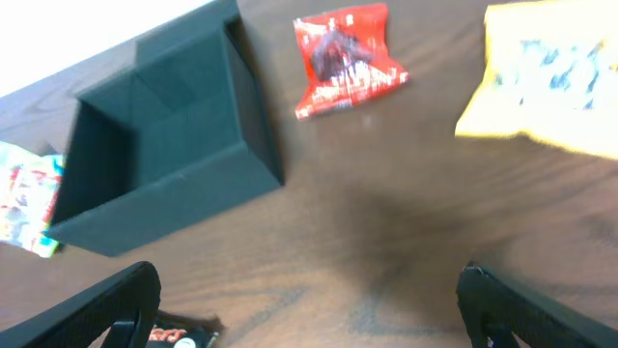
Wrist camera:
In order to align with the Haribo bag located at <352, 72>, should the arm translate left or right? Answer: right
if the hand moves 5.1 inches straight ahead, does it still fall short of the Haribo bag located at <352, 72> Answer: yes
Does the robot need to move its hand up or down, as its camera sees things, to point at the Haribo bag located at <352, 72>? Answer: up
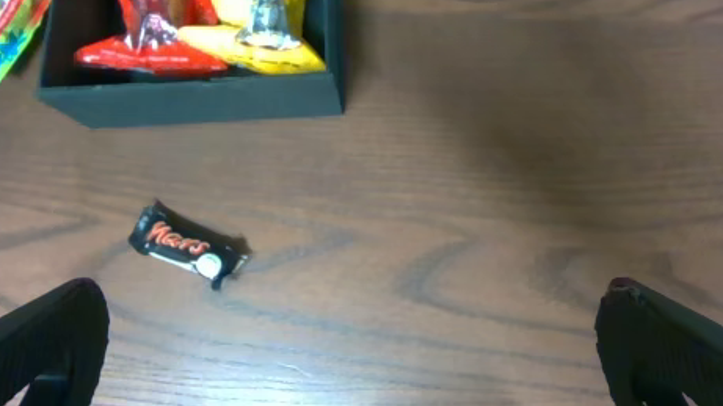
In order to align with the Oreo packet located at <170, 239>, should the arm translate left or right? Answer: left
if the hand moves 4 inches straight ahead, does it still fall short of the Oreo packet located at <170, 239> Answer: yes
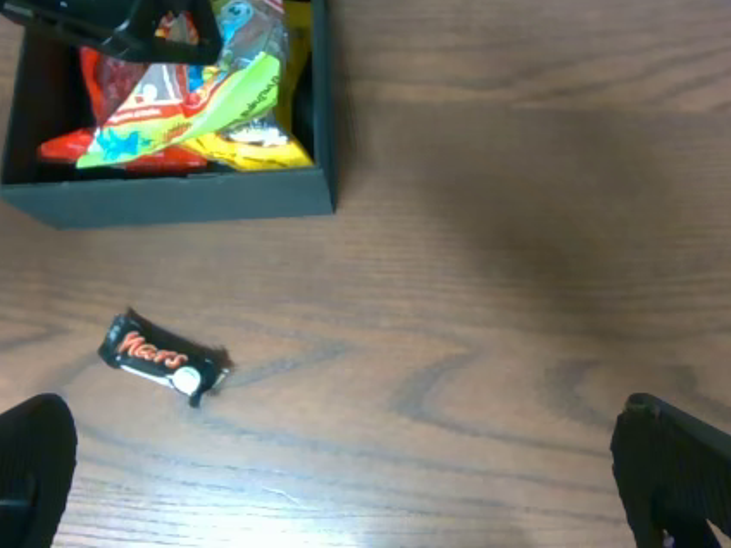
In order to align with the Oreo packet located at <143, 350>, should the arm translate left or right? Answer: left
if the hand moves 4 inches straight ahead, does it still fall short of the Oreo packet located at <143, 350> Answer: yes
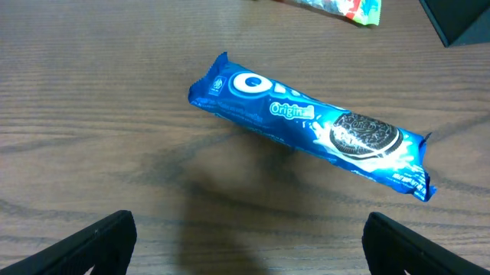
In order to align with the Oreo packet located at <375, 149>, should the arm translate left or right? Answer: right
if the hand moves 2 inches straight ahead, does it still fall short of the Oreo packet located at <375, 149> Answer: yes
